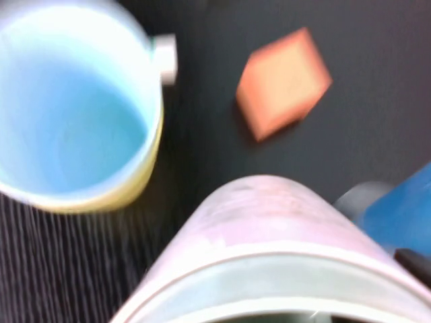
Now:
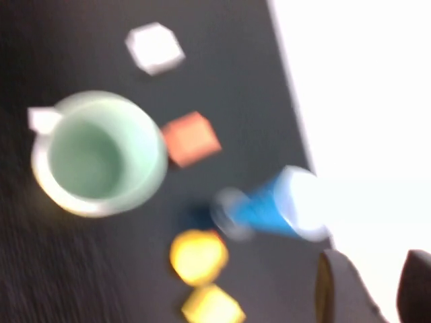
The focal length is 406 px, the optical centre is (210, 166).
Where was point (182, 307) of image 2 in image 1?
out of view
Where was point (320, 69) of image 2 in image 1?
out of view
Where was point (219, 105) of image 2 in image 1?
[360, 78]
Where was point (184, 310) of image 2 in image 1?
out of view
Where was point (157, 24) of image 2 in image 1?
out of view
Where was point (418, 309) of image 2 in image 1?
on the gripper
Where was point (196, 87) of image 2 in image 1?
[322, 53]
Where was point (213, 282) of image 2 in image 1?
out of view
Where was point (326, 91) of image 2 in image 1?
out of view
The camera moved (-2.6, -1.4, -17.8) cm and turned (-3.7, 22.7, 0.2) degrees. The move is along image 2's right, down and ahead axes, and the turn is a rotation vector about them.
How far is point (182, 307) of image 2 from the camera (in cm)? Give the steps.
Same point in image 1: out of view, so can't triangulate
Depth ≈ 45.4 cm
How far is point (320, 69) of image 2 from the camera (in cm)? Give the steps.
Same point in image 1: out of view, so can't triangulate
Depth ≈ 59.8 cm
